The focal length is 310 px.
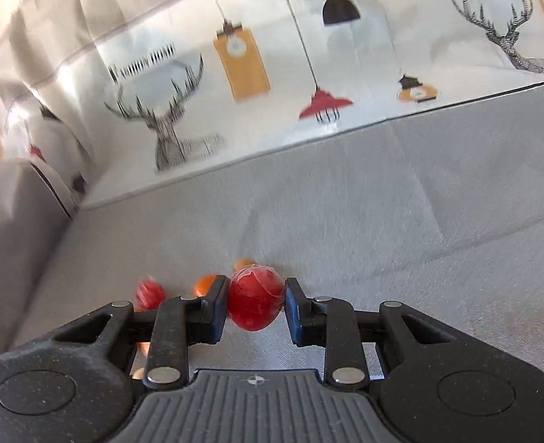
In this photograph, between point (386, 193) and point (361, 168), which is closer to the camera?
point (386, 193)

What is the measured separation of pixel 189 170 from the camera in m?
0.442

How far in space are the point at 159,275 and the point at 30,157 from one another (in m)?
0.290

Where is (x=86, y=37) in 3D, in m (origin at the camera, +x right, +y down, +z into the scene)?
(-0.314, -0.312, 0.396)

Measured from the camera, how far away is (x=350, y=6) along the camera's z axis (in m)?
0.375

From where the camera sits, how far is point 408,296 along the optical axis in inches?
9.02

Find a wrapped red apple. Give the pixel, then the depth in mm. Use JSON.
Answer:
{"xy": [255, 303], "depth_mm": 131}

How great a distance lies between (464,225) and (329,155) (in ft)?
0.589

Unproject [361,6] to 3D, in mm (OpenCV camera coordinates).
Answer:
(138, -317, 374)

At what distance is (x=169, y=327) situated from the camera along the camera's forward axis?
7.8cm

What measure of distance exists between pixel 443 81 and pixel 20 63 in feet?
2.444

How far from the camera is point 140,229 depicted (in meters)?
0.388

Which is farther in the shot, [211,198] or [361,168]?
[211,198]

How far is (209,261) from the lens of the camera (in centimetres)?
32.1

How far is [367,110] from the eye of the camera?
0.395 metres

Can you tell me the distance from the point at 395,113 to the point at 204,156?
27.7 centimetres

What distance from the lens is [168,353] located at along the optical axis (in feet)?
0.216

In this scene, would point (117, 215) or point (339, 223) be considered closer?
point (339, 223)
